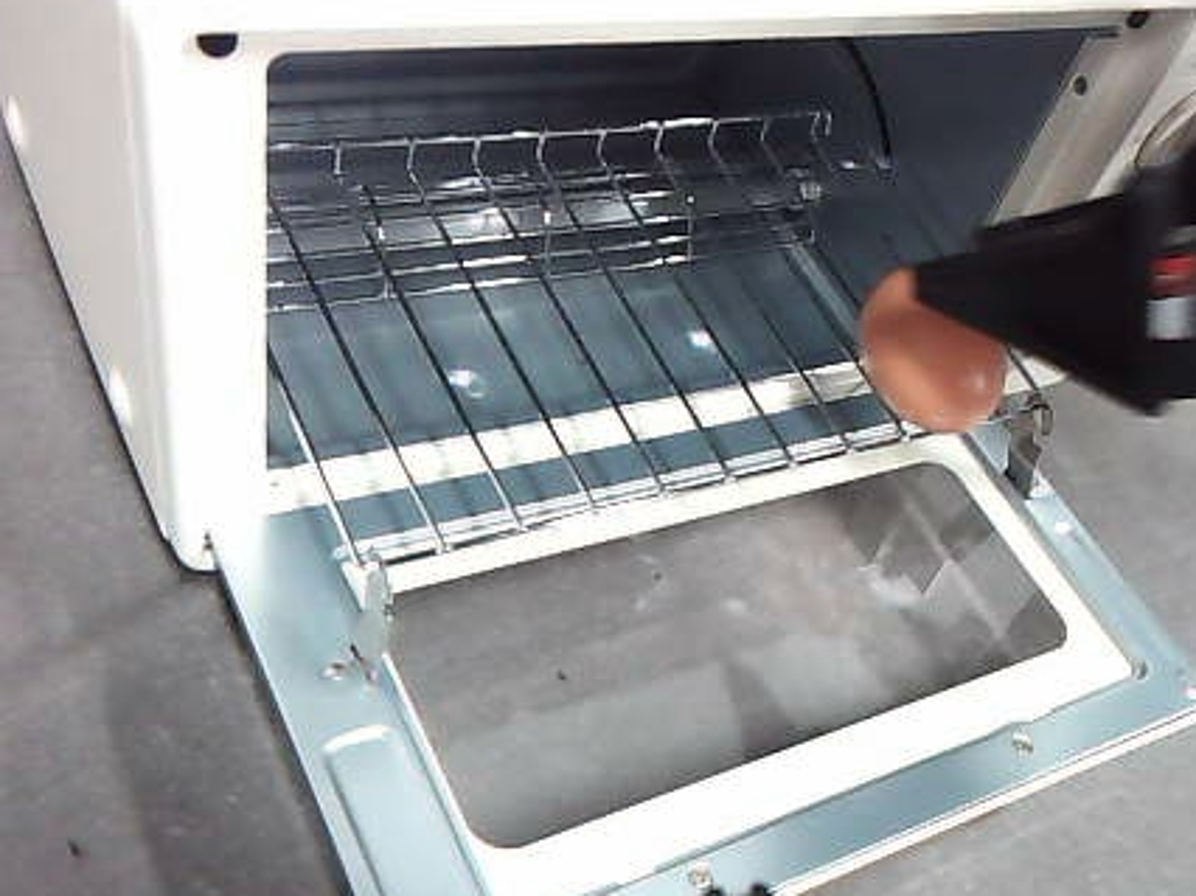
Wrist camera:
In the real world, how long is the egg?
5.6 cm.
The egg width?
3.4 cm.
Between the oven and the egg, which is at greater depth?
The egg.
